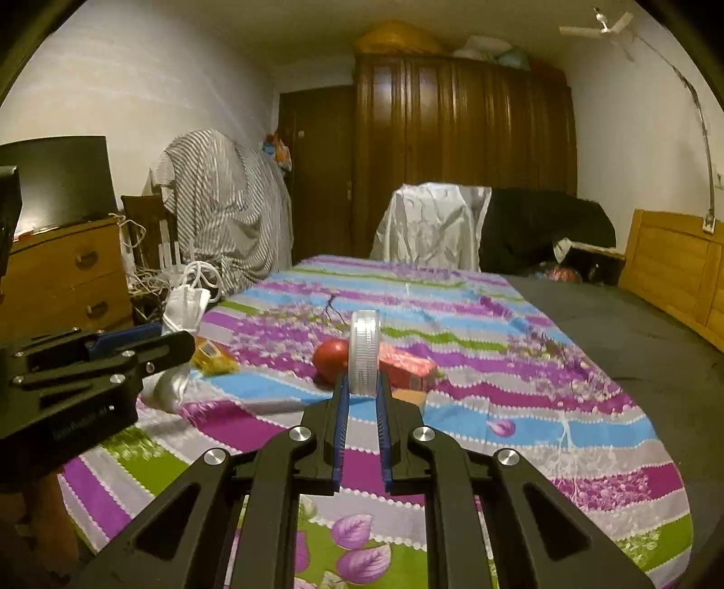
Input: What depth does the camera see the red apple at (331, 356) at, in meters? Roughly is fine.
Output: 0.39 meters.
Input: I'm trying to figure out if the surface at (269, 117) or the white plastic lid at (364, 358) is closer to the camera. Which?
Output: The white plastic lid at (364, 358).
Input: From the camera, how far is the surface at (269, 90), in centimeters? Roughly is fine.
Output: 213 centimeters.
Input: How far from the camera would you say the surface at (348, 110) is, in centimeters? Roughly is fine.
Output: 222 centimeters.
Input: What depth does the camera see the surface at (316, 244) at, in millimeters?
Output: 2700 millimeters.
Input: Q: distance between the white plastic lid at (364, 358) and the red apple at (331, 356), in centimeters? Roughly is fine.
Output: 29 centimeters.
